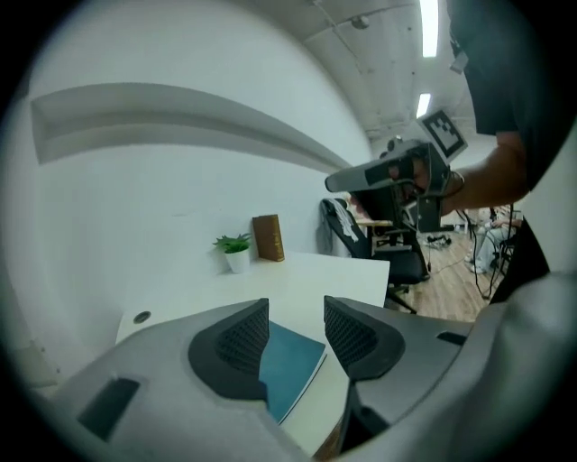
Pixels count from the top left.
**Question:** Identify the one closer to the camera: the spot at pixel [290, 115] or the notebook at pixel [292, 355].
**Answer:** The notebook at pixel [292, 355].

**Question:** Is the spot at pixel [363, 175] more in the foreground than the spot at pixel [393, 128]? Reply YES or NO.
**Answer:** YES.

**Question:** Estimate the real-world distance between the notebook at pixel [292, 355] and the spot at pixel [246, 219]. Round it. Say it as you would aloud.
**Answer:** Sixty-two centimetres.

**Question:** Which is closer: the spot at pixel [246, 219], the spot at pixel [317, 244]?
**Answer:** The spot at pixel [246, 219].

**Question:** what depth is the spot at pixel [284, 316] at
Round it. Say it as you would aloud.
**Answer:** Thirty centimetres.

**Question:** What's the depth to the spot at pixel [402, 303]? Round it. Say it as you would aloud.
**Answer:** Ninety centimetres.

**Question:** Straight-line distance, the spot at pixel [402, 303] to the spot at pixel [393, 128]? Round it. Say it as you would aloud.
**Answer:** Four hundred sixty-four centimetres.

